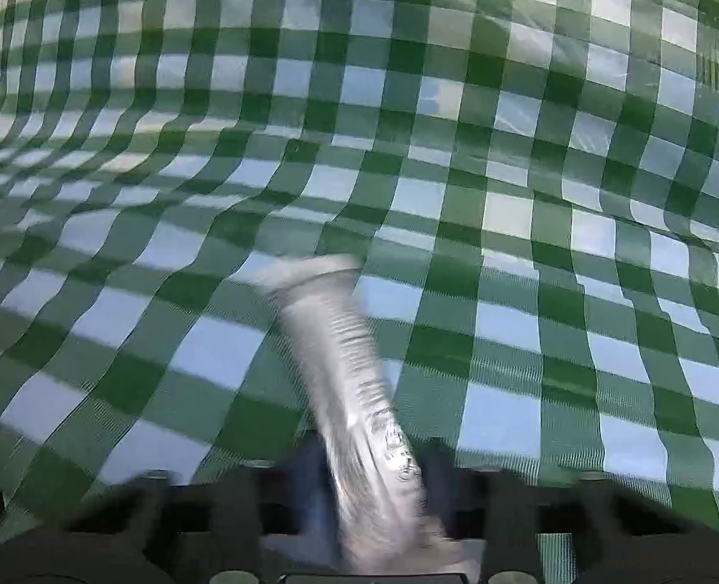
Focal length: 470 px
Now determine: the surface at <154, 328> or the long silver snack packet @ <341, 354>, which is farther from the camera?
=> The surface at <154, 328>.
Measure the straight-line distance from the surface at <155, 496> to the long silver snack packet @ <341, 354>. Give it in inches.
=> ~2.9 in.
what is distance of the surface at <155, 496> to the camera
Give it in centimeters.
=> ~7.5 cm.
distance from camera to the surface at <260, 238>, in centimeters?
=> ~25.1 cm.
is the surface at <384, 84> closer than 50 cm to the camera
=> Yes.
